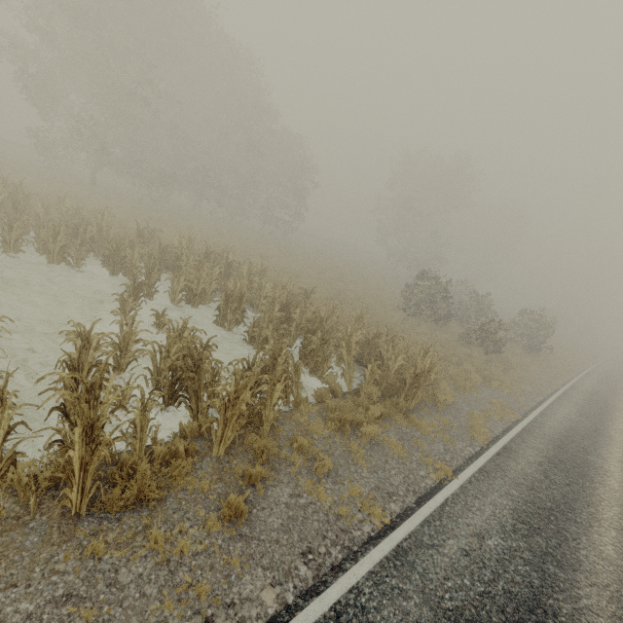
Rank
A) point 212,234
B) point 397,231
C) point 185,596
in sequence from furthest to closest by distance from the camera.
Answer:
point 397,231, point 212,234, point 185,596

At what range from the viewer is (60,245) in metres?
11.3

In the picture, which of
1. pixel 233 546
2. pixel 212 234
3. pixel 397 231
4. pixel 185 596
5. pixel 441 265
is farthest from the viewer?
pixel 441 265

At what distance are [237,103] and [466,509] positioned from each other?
113ft

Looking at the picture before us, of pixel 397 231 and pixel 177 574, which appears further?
pixel 397 231

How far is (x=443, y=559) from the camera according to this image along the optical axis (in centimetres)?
512

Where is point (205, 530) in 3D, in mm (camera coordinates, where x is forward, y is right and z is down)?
(4488, -1522, 3149)

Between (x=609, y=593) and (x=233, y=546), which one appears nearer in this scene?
(x=233, y=546)

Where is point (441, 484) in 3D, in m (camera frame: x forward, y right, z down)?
(6.98, 2.91, 3.87)

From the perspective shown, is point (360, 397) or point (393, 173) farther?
point (393, 173)

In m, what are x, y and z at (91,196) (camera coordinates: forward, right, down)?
(22.11, -15.58, -8.19)

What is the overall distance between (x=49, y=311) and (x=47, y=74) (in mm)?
22769

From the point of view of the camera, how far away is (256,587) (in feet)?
13.3

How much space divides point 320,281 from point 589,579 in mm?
18865

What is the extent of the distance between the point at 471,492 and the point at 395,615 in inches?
148

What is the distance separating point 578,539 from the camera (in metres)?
6.55

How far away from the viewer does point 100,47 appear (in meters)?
20.7

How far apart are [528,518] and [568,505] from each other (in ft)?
6.09

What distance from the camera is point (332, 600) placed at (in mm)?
4059

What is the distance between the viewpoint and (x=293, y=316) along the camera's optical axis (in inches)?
464

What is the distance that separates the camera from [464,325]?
26.5 m
